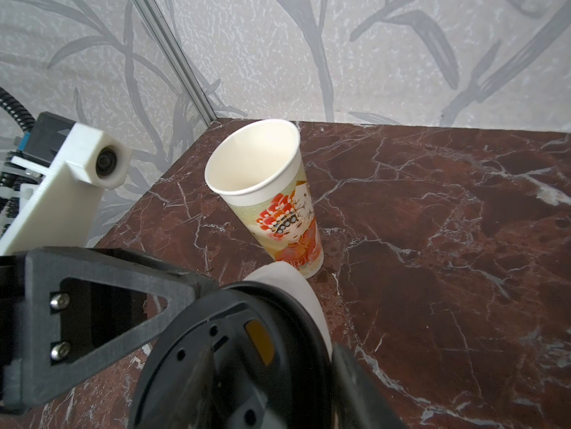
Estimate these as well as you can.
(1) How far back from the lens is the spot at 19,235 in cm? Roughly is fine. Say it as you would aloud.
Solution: twelve centimetres
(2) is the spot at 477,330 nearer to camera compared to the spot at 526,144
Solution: yes
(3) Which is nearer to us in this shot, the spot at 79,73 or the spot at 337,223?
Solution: the spot at 337,223
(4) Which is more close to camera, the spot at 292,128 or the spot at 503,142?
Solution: the spot at 292,128
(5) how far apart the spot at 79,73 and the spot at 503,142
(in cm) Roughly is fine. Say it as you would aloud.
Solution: seventy-six centimetres
